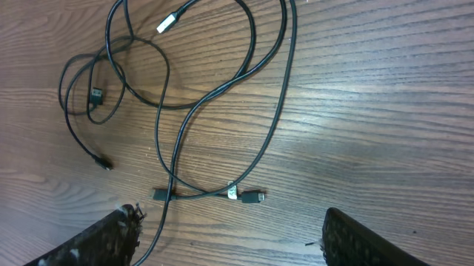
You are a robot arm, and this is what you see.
> In order to align with the plug near (250,196), should the arm translate left or right? Answer in a sentence.
That's right.
> How much reach is still needed along the approach axis to get level with the plug near (250,196)? Tell me briefly.
Still 5.5 inches.
> Along the gripper's forward direction, how far do the fingertips have left to the small tag near (232,191)? Answer in a sentence.
That'd be 6.0 inches.
